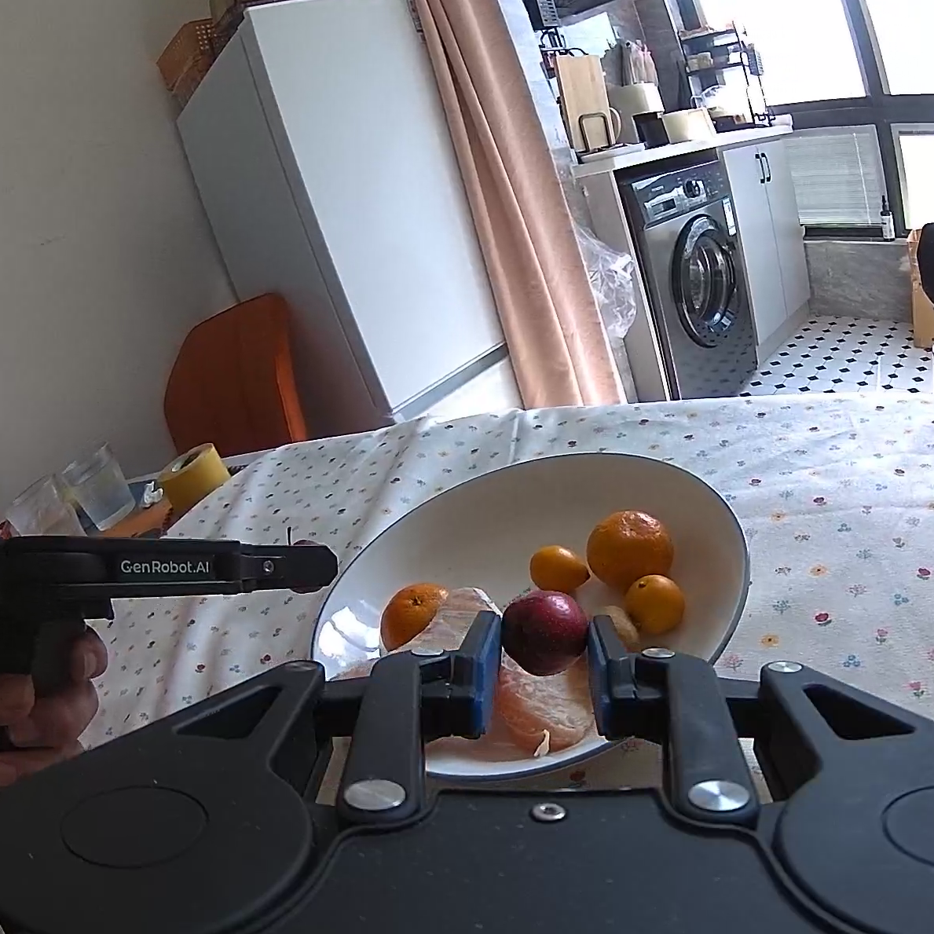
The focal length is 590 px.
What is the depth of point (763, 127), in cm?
202.8
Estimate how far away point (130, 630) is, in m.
0.379
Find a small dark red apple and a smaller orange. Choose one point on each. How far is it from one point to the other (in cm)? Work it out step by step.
Small dark red apple: pixel (546, 624), depth ≈ 13.4 cm
Smaller orange: pixel (655, 599), depth ≈ 24.1 cm
Difference in the image plane ≈ 4.8 cm
Depth difference = 24.1 - 13.4 = 10.7 cm
Total distance = √(difference in the image plane² + depth difference²) = √(4.8² + 10.7²) = 11.7 cm
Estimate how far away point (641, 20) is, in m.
2.093
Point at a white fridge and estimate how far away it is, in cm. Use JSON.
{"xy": [315, 131], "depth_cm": 84.4}
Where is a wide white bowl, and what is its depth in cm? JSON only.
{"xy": [476, 536], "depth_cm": 33.1}
